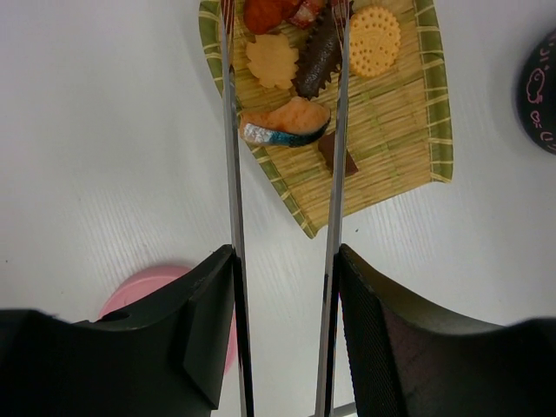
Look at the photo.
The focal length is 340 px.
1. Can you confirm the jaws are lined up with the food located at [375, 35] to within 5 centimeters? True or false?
false
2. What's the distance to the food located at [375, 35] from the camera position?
24.5 centimeters
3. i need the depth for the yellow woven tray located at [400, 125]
27.1 centimeters
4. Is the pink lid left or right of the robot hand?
left
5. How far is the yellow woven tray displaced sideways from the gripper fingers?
9.2 centimeters to the right
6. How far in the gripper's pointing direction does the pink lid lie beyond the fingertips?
5.4 centimeters
